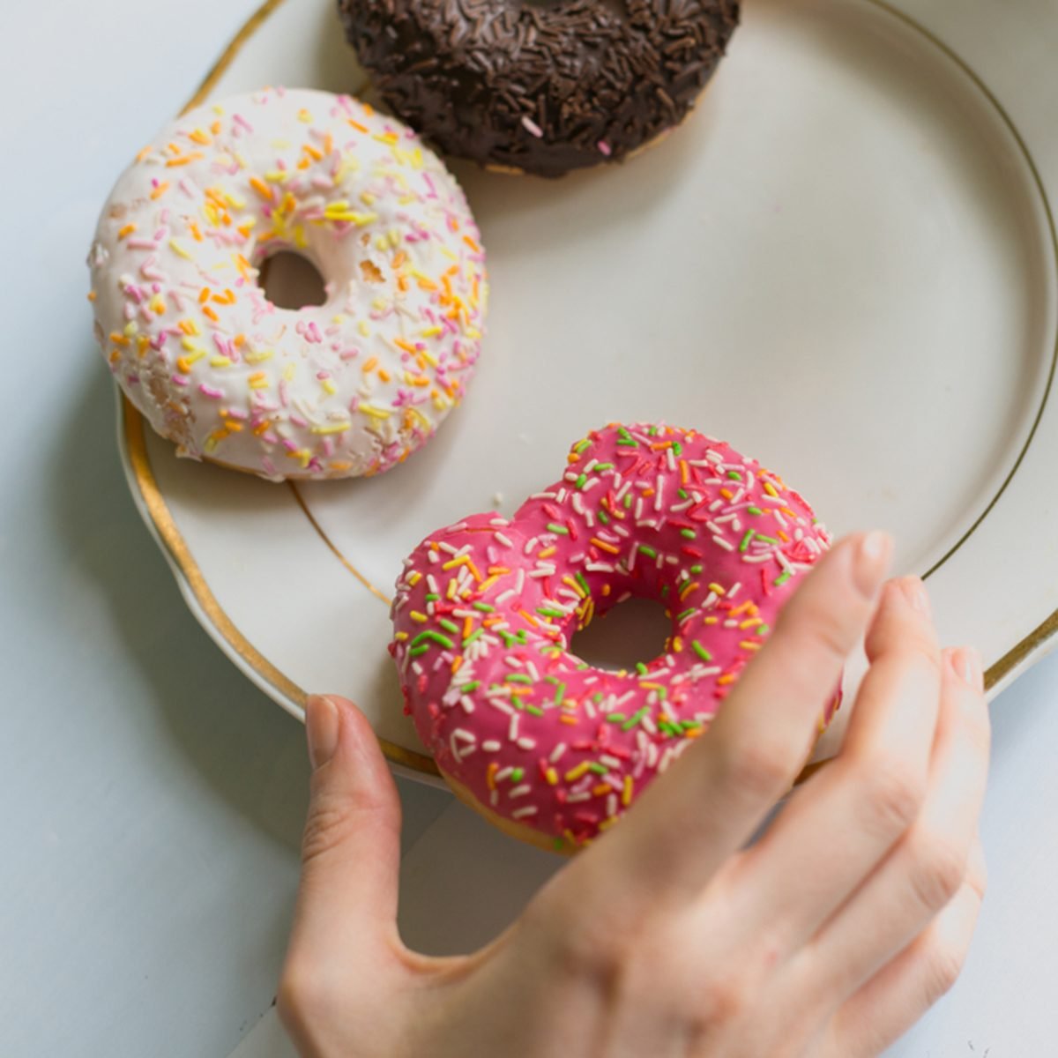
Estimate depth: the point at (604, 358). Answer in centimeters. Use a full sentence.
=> The distance from the camera to the point at (604, 358) is 35.2 centimeters.
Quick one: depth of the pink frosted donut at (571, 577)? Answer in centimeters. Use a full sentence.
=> Seen from the camera, the pink frosted donut at (571, 577) lies at a depth of 31.6 centimeters.
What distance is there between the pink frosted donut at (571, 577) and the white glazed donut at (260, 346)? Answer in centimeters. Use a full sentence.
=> Measured point to point, the pink frosted donut at (571, 577) and the white glazed donut at (260, 346) are 7.7 centimeters apart.
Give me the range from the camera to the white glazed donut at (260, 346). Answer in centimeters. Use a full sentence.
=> The z-distance from the camera to the white glazed donut at (260, 346) is 32.4 centimeters.
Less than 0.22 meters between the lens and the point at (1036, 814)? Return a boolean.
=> false
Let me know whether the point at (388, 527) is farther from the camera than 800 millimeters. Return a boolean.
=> false
